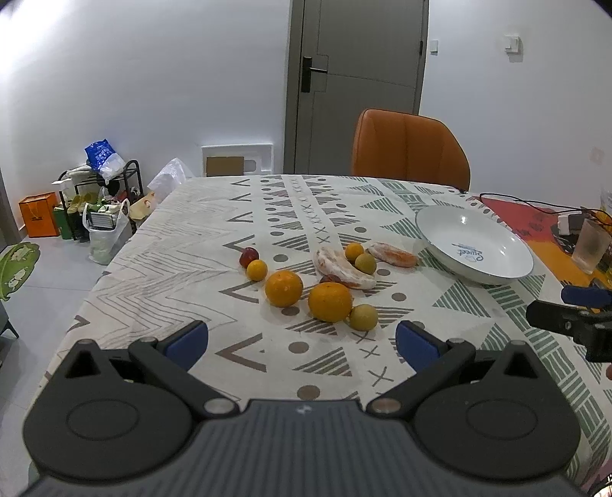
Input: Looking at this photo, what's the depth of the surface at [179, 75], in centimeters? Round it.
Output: Roughly 136 centimeters from the viewpoint.
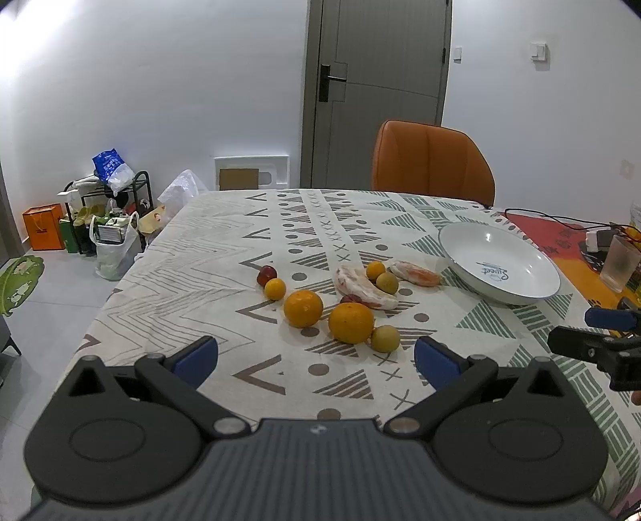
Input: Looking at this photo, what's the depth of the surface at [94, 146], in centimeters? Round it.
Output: Roughly 145 centimeters from the viewpoint.
